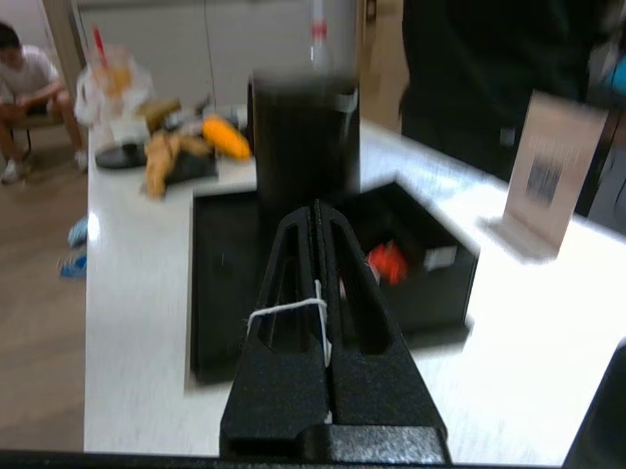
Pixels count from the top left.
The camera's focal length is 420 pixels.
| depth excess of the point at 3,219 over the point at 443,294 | 2171 mm |
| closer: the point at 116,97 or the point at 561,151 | the point at 561,151 |
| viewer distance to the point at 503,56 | 773 mm |
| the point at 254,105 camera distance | 469 mm |
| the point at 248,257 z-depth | 507 mm |
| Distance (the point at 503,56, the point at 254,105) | 534 mm |
